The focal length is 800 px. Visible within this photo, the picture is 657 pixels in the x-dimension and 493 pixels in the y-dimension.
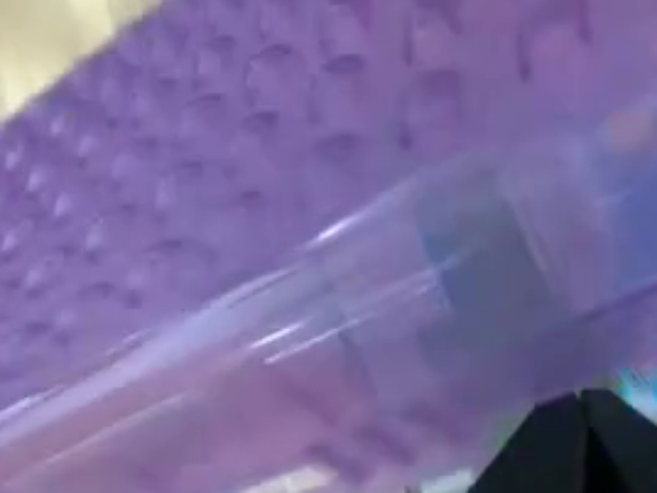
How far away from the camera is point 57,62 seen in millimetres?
346

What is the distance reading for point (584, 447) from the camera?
3.20 inches

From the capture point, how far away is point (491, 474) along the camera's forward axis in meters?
0.076

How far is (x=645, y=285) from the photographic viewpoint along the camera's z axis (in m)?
0.081

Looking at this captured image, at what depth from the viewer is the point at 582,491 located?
0.234 feet
